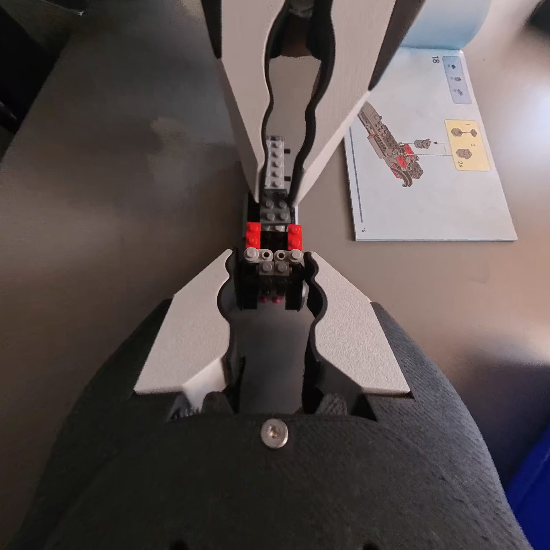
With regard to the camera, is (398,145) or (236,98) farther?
(398,145)

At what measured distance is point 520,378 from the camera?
15.0 cm

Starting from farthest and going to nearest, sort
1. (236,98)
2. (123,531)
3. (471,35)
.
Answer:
(471,35) > (236,98) > (123,531)

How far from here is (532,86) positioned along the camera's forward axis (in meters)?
0.219

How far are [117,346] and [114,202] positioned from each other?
0.098 meters

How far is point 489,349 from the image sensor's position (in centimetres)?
15.4

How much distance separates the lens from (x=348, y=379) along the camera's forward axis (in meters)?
0.066

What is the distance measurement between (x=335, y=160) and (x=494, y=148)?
0.461 feet

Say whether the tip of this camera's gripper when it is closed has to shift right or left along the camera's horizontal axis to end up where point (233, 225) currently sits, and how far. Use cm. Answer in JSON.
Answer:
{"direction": "left", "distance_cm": 2.8}

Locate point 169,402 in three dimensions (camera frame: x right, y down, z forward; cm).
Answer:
(-2.7, 3.3, 5.9)

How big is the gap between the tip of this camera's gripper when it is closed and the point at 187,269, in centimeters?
5.8

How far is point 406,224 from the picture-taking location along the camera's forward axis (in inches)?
6.78

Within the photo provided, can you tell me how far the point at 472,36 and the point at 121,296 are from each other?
1.194ft

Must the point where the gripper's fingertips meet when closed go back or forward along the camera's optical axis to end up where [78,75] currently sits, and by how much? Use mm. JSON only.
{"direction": "forward", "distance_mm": 34}

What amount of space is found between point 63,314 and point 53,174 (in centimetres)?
10.2

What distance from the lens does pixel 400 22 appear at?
0.306 feet

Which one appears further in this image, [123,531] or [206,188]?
[206,188]

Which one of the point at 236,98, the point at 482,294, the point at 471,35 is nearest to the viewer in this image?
the point at 236,98

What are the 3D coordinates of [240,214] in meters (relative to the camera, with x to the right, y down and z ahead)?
(-0.025, -0.044, 0.167)

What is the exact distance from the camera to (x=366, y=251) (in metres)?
0.166

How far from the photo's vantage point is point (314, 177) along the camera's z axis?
12.9 cm

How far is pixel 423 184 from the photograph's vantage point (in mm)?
182

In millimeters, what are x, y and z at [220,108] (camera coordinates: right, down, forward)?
(-45, -137, 189)

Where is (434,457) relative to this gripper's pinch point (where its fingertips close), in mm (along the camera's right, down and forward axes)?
(37, 55, -102)

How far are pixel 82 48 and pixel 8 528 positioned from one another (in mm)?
328

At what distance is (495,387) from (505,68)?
29.3cm

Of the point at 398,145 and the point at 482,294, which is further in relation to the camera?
the point at 398,145
